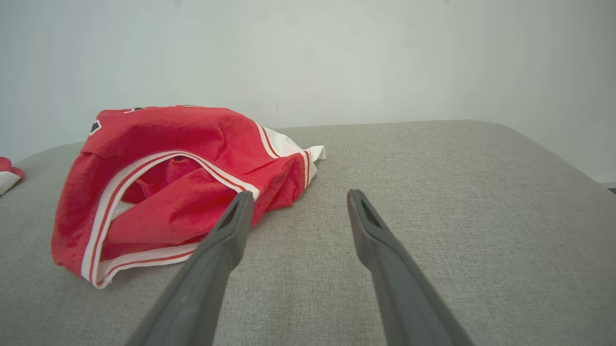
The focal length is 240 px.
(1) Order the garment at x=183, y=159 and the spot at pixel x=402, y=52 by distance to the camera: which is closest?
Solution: the garment at x=183, y=159
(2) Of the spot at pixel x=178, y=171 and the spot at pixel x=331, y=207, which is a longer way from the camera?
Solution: the spot at pixel x=331, y=207
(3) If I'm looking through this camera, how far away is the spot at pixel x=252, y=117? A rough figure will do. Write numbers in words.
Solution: sixty-two centimetres
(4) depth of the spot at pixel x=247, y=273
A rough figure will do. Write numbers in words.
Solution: twenty centimetres
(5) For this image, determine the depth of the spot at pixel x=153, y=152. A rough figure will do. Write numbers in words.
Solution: twenty-one centimetres
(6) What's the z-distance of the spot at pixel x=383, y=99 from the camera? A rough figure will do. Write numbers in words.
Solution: fifty-seven centimetres
